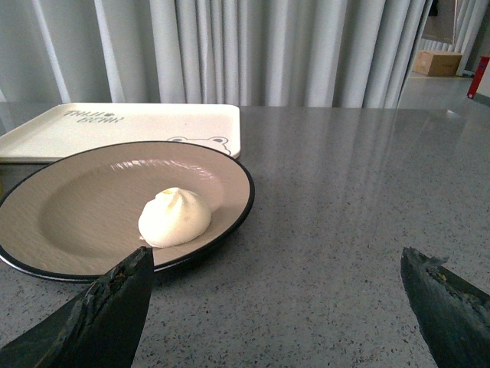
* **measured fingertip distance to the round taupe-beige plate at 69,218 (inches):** 9.9
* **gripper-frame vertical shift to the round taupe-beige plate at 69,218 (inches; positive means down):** 3.8
